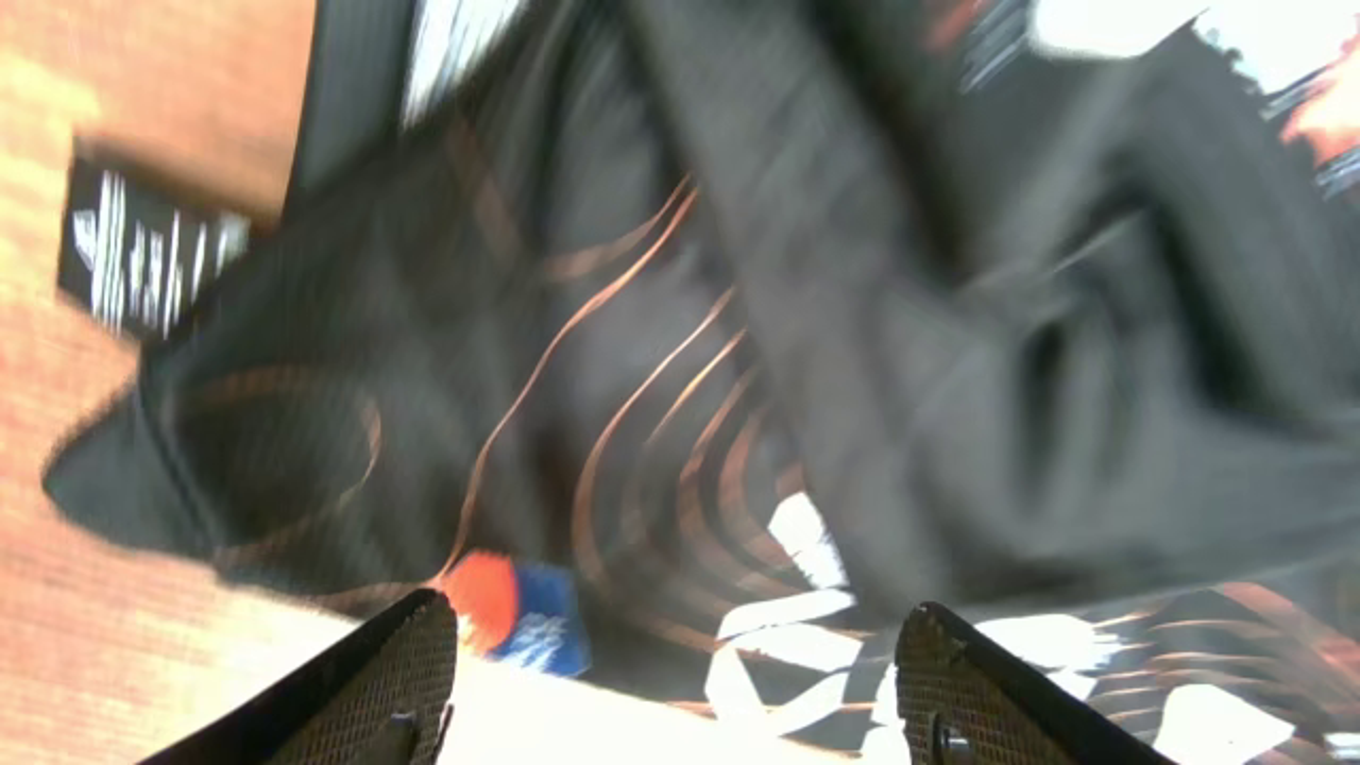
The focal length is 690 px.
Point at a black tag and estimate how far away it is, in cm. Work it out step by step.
Location: (149, 245)
Edge pixels: (108, 327), (163, 193)
Size in pixels = sqrt((163 - 108)^2 + (327 - 193)^2) = 145 px
Physical size ≈ 2.7 cm
Depth = focal length * physical size / size in pixels = 690 * 2.7 / 145 = 12.8 cm
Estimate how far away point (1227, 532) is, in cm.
16.9
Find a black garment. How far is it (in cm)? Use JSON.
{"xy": [965, 311], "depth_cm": 14.7}
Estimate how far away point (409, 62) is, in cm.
12.1
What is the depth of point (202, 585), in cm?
14.2
